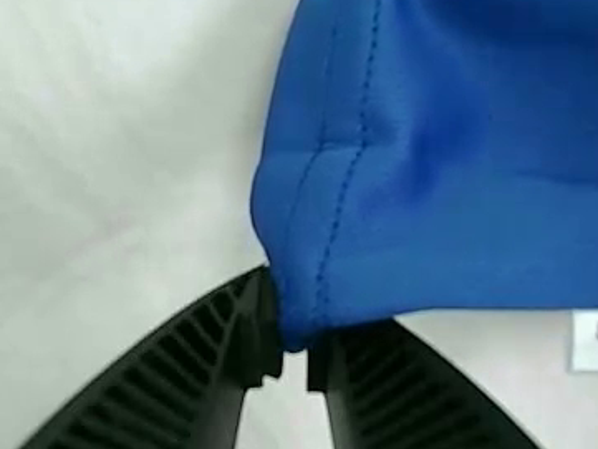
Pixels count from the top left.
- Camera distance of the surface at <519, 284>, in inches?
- 6.1 in.
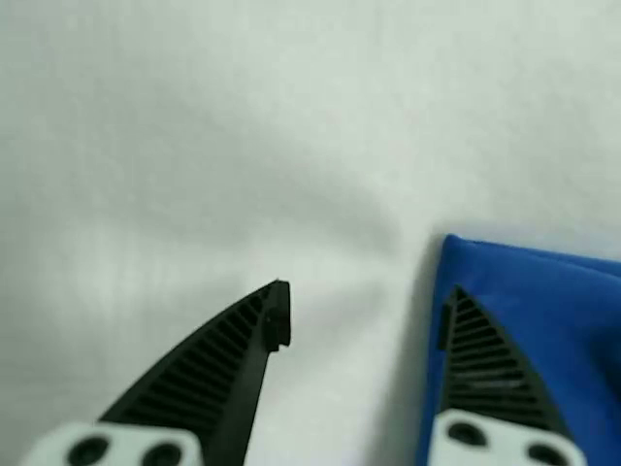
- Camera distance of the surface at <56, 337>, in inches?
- 5.8 in.
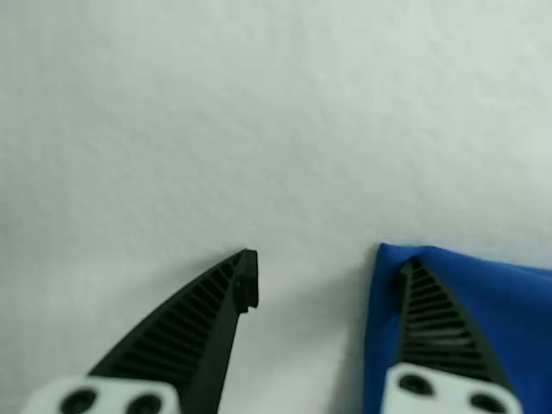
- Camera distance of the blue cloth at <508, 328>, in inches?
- 5.1 in.
